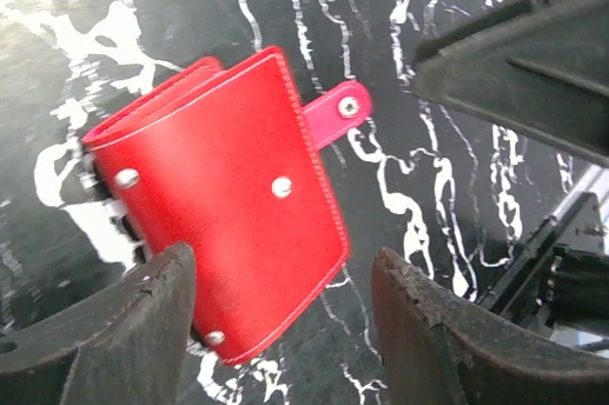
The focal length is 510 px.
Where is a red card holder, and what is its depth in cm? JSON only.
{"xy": [205, 152], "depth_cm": 18.1}
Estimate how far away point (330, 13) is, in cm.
24.6
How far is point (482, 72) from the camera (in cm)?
19.0
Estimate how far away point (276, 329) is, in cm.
20.9
